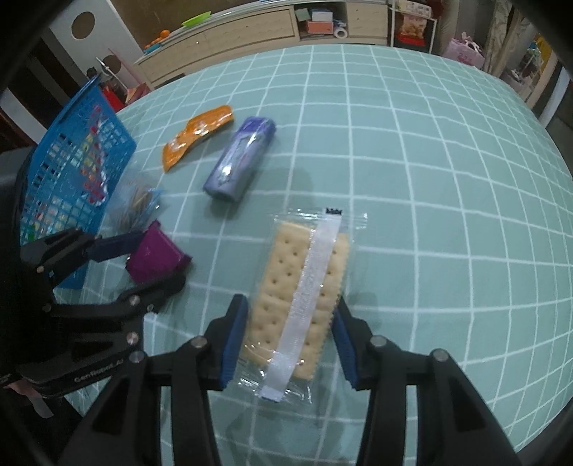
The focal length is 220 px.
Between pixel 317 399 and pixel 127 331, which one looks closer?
pixel 127 331

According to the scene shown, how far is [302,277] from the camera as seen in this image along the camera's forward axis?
0.350ft

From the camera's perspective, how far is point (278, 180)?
0.167 m

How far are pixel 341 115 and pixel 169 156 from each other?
0.182 metres

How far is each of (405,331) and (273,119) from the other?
21.5 cm

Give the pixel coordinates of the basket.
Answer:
[68,168]

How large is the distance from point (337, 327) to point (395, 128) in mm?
181

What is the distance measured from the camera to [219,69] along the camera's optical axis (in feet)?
0.884

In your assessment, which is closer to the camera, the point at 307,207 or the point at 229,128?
the point at 307,207

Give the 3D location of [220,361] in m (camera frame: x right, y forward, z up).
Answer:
(-0.024, 0.066, -0.041)

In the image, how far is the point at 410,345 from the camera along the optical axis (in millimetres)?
113

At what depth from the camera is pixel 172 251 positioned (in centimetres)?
14.5

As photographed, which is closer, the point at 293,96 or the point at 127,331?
the point at 127,331

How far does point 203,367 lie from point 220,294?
0.279ft

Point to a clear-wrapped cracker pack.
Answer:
[301,290]

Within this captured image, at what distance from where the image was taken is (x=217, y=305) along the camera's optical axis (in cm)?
14.3

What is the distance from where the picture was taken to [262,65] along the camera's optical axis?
0.246 m

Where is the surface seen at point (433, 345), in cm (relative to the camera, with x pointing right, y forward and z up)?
(9.5, 10.8, -6.6)

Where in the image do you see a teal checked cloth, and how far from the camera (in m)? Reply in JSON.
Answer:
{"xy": [411, 161], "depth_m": 0.153}

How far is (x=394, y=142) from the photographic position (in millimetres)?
162
